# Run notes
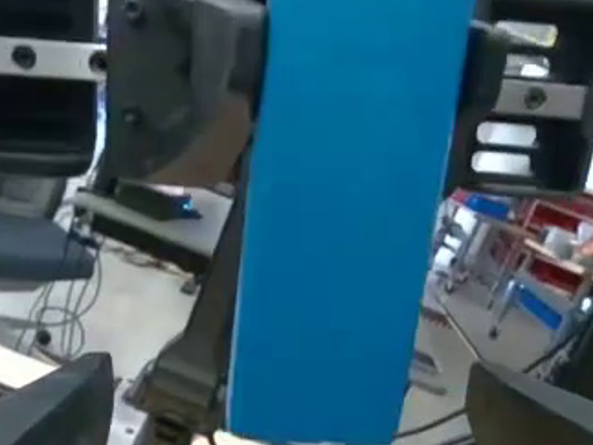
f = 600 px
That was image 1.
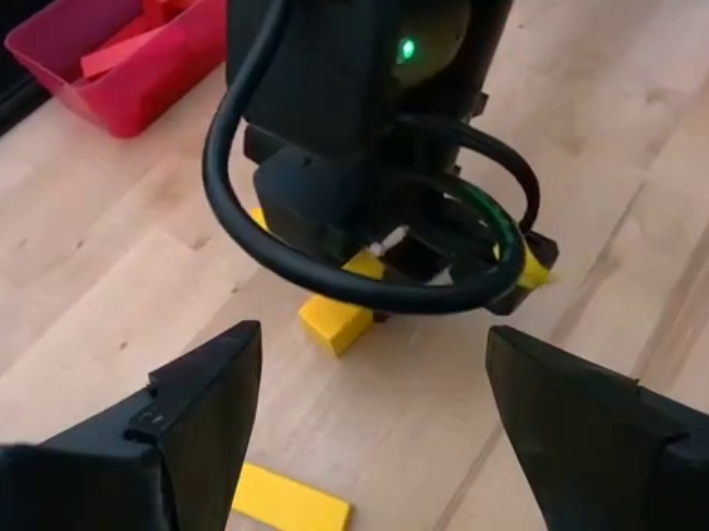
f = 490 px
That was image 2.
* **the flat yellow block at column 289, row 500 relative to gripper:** Left by 32 millimetres, then down by 150 millimetres, then forward by 103 millimetres
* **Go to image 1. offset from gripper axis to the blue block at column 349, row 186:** Right by 6 millimetres, then up by 38 millimetres
